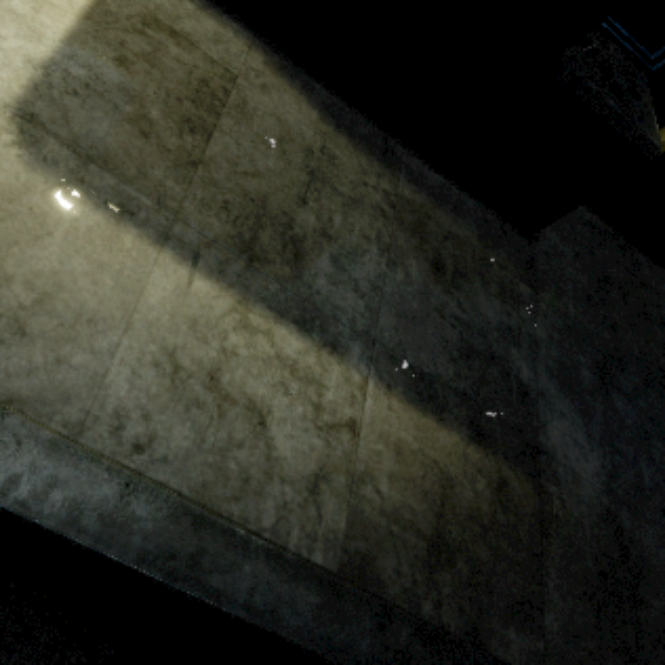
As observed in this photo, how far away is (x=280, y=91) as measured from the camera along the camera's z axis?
4128 mm

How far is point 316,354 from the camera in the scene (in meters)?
3.37

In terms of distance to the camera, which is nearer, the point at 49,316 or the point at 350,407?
the point at 49,316

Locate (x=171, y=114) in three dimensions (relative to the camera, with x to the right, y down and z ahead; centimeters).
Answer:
(-85, -114, 343)

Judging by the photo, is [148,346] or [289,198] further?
[289,198]

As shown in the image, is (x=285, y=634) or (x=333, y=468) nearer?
(x=285, y=634)

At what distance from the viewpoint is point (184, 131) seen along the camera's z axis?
3436 mm

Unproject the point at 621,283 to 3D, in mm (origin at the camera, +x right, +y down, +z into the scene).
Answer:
(2242, -397, 5902)

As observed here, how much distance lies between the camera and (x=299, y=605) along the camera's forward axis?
2.69 meters

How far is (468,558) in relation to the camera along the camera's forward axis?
344 centimetres

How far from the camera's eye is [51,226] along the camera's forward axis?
2.68 metres

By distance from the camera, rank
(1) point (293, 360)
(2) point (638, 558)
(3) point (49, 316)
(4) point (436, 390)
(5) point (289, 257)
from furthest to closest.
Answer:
1. (2) point (638, 558)
2. (4) point (436, 390)
3. (5) point (289, 257)
4. (1) point (293, 360)
5. (3) point (49, 316)

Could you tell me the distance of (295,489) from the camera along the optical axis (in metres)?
2.94

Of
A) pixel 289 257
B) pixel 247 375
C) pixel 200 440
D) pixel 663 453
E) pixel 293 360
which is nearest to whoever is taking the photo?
pixel 200 440

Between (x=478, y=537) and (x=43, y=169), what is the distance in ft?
8.97

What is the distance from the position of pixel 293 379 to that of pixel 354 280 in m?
0.84

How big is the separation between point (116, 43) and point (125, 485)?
235 centimetres

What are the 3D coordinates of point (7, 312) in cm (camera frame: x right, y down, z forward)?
(-124, -8, 239)

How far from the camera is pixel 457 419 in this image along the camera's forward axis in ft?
12.6

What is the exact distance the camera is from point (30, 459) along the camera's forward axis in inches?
86.9

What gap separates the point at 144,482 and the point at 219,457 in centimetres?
38

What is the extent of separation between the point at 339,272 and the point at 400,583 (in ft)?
5.25

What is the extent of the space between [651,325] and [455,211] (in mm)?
2122
